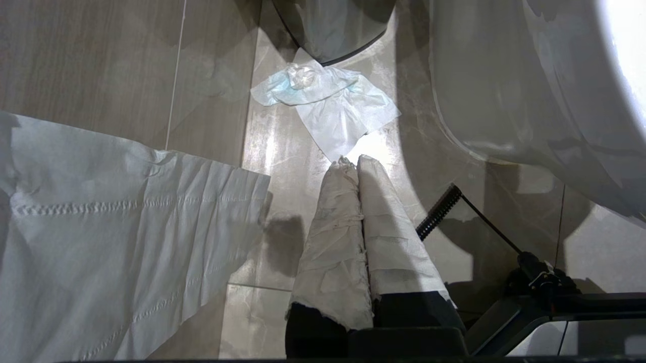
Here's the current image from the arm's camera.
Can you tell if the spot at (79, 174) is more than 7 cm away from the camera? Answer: Yes
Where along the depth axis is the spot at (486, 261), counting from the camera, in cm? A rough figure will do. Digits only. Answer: 59
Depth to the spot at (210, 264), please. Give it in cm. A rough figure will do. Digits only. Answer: 23
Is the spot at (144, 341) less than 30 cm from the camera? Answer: Yes
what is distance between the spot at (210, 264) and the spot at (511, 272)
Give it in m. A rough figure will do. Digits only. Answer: 0.57
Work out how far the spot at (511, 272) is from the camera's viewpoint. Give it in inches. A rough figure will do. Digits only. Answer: 23
